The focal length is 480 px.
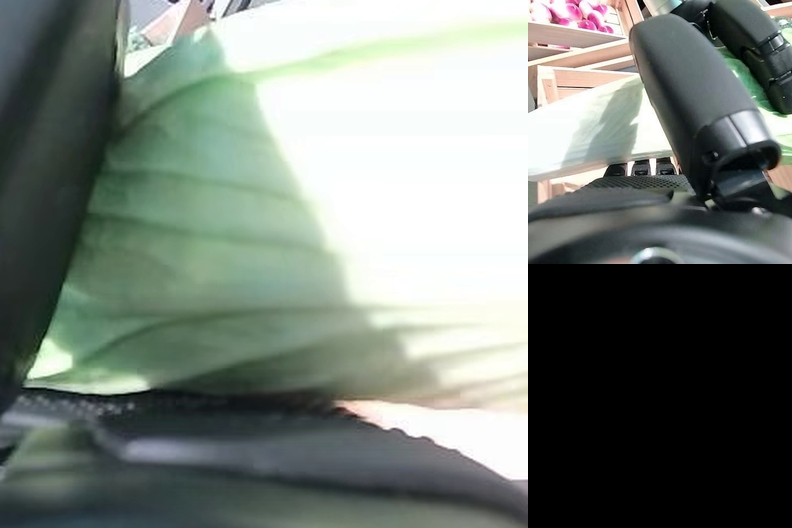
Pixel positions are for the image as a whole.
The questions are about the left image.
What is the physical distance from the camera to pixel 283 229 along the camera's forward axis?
89 millimetres

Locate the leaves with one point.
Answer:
[385, 209]

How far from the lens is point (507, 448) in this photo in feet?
1.234

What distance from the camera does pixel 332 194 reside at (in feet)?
0.295

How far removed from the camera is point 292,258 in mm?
90

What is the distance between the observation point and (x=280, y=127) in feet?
0.284
